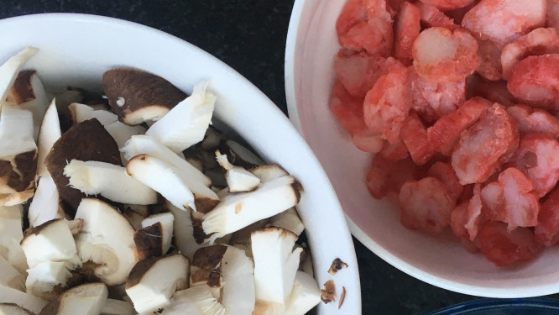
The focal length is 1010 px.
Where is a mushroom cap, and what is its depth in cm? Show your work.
Position in the image: (80, 150)
Edges: (58, 192), (100, 123)
Apparent span = √((100 - 58)² + (192 - 123)²) = 81 px
Real span ≈ 2.3 cm
Distance from the camera = focal length × real span / apparent span = 1010 × 2.3 / 81 = 28.7 cm
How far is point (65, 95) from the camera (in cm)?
30.5
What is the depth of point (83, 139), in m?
0.286
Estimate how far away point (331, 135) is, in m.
0.340
